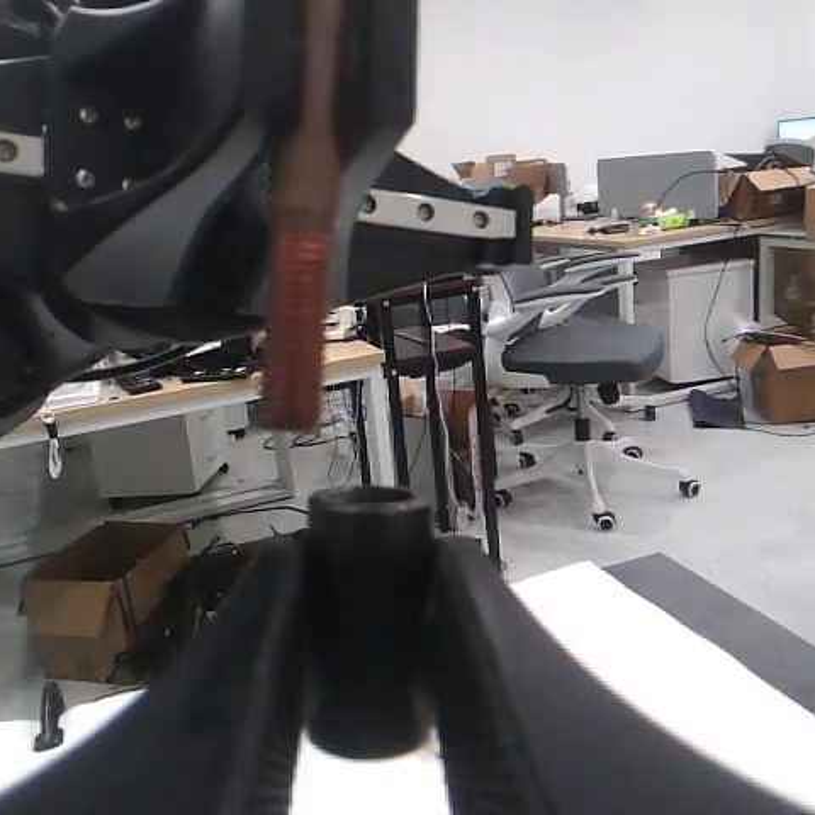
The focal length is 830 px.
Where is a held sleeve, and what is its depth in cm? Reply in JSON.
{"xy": [370, 620], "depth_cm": 10.6}
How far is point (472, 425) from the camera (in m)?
2.462
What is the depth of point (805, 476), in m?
2.735
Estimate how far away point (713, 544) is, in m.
2.344
